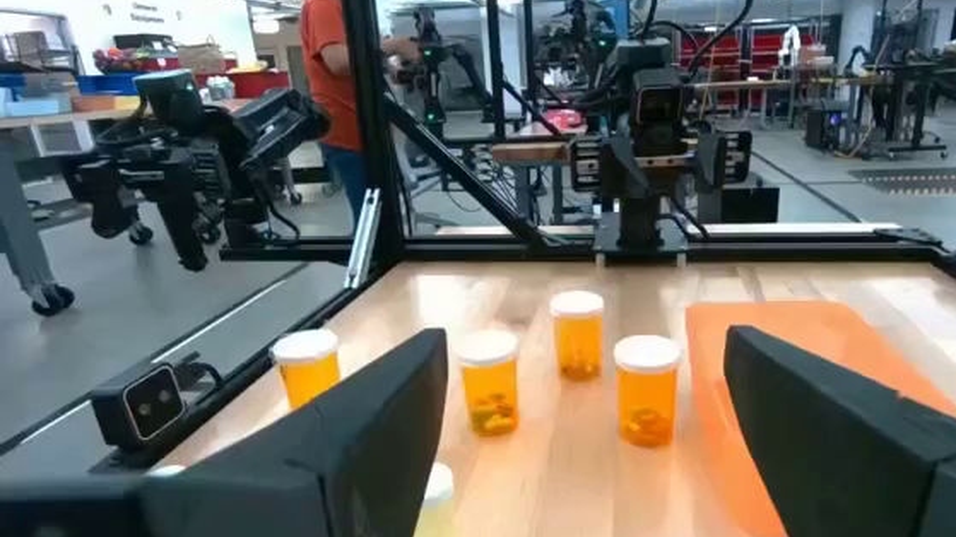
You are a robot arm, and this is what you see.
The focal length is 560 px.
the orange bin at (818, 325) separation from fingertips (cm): 39.4
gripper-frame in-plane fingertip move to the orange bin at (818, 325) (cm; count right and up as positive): [20.7, -14.9]
